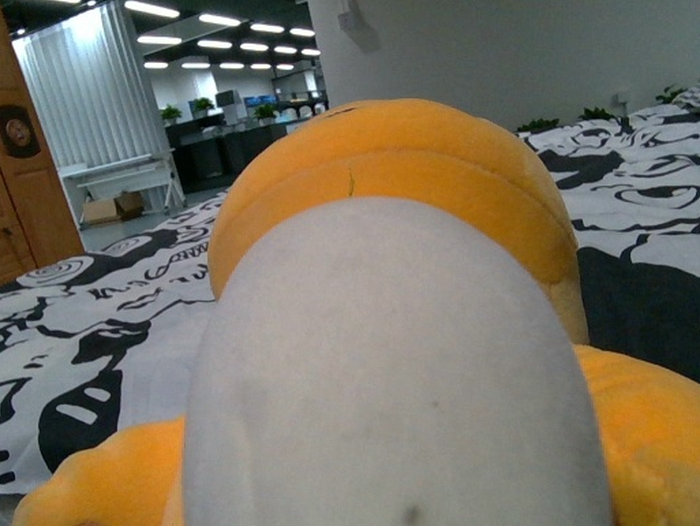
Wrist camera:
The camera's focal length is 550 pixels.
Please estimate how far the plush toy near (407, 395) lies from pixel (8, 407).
41.4cm
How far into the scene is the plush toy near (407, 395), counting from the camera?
8.0cm
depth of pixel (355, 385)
8.1cm
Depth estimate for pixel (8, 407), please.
38.7cm
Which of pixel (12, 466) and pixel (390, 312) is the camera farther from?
pixel (12, 466)
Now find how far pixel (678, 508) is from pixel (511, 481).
2.7cm
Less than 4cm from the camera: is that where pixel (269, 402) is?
no
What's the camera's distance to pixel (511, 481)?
7.4cm
